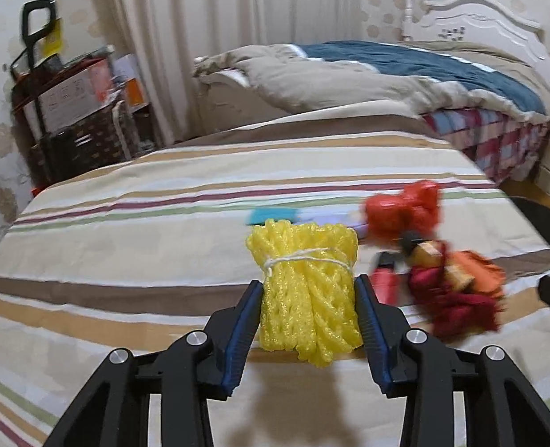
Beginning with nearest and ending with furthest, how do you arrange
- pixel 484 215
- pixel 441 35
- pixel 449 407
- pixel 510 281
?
pixel 449 407, pixel 510 281, pixel 484 215, pixel 441 35

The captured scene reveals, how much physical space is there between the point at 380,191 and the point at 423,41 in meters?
2.286

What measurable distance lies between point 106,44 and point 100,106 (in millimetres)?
979

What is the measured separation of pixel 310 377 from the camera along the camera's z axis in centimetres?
14.5

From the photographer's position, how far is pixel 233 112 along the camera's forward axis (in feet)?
3.762

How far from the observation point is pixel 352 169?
1.029 ft

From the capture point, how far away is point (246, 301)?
101 millimetres

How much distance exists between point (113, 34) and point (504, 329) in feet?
6.998

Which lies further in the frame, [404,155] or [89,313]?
[404,155]

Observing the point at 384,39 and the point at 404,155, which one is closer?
the point at 404,155

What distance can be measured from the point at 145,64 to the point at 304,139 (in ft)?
5.459

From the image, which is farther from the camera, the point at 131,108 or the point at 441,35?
the point at 441,35

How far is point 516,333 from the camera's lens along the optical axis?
12.9cm

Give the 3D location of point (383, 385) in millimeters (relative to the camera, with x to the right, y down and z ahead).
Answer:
(28, 45, 61)

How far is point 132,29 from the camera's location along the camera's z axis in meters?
1.222

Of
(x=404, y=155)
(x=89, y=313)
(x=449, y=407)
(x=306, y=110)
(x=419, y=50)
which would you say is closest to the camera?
(x=449, y=407)

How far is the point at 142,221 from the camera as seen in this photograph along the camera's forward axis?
28.0 cm

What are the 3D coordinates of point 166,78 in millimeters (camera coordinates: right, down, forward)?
(-762, -968, 1562)

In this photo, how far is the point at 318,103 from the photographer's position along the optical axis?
1.625 ft

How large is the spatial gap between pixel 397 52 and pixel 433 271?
5.008ft

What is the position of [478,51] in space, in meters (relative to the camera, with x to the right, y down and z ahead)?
(1.399, -1.231, 1.229)

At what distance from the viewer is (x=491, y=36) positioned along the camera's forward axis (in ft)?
3.906

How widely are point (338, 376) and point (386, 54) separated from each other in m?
1.476
